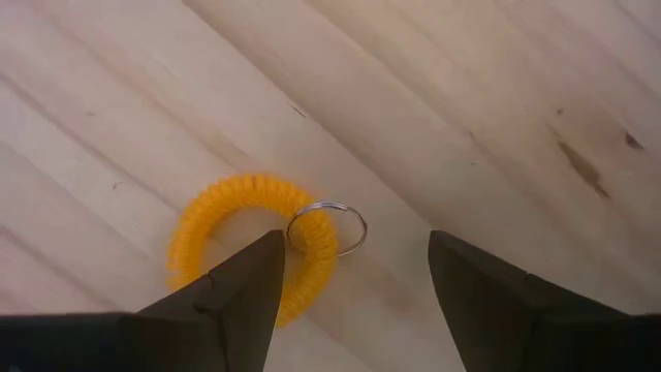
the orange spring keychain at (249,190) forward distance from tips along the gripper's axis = 0.8 cm
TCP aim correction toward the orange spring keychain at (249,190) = 3.7 cm to the left, 1.6 cm up
